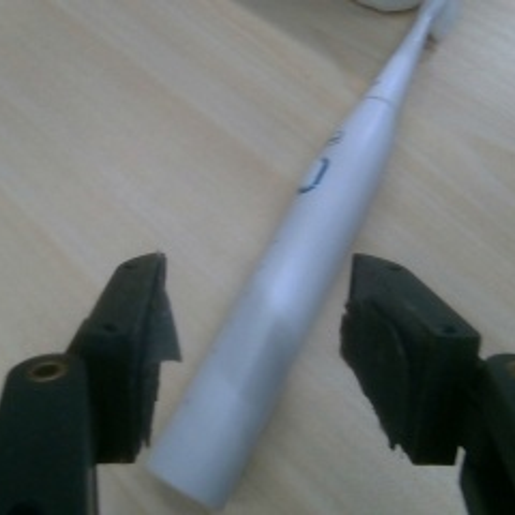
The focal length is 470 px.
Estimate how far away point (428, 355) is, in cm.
7.0
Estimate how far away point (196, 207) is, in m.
0.180
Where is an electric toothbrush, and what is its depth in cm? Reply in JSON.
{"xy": [297, 290], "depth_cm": 14.7}
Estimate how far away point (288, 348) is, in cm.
14.3
